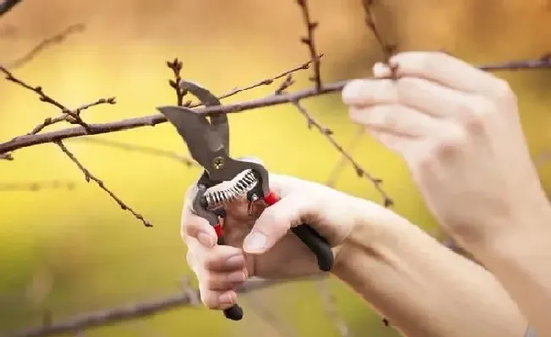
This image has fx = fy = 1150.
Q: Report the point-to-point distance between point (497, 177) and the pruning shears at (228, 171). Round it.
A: 25 cm
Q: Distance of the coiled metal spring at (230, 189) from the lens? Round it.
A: 93 cm
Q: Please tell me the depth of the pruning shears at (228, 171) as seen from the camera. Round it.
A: 94 cm
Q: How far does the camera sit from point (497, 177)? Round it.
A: 102 cm
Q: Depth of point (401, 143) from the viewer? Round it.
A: 104 cm
